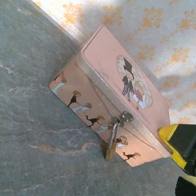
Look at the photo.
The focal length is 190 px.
Q: How distant is the tiny brass padlock seen at [111, 151] from the gripper fingertips in inches?
A: ~9.6 in
Q: Is the pink tin seen at [111, 103] still farther away than 20 in along the line the tool tip is pointing?
A: no
Q: Sideways adjustment for the pink tin seen at [111, 103] in inches?
A: 1.6 in to the right
